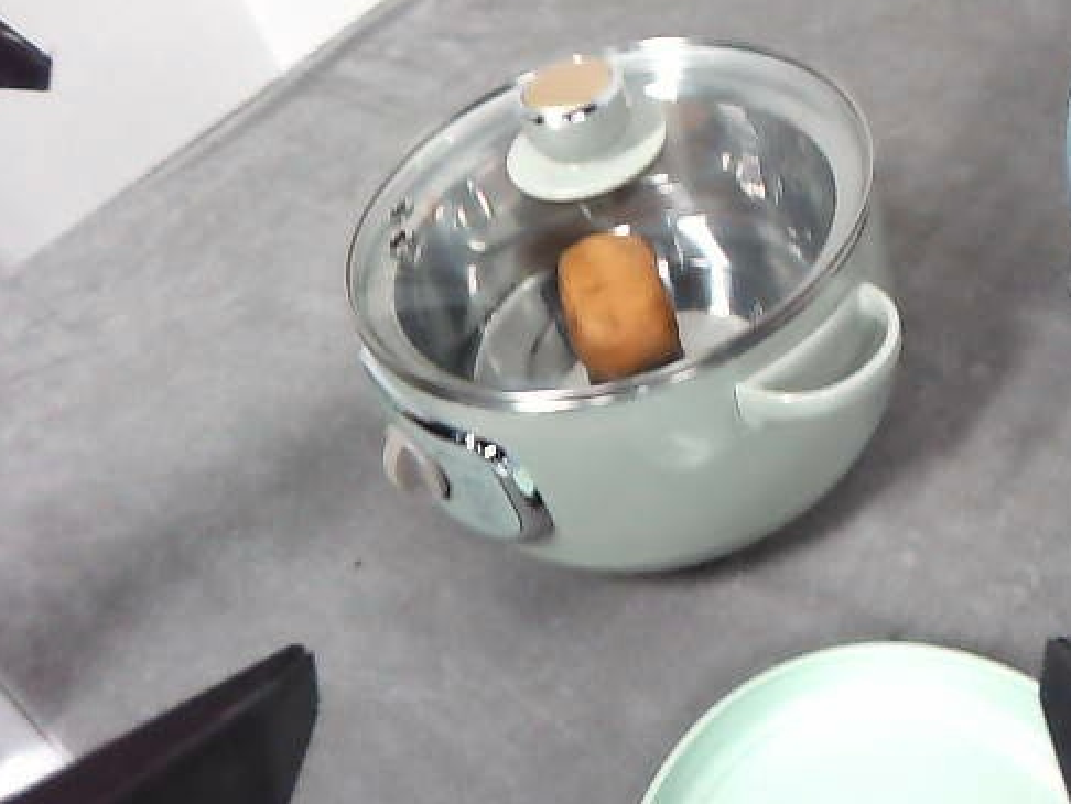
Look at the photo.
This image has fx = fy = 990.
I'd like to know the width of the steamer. 221 mm
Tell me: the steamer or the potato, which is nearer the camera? the steamer
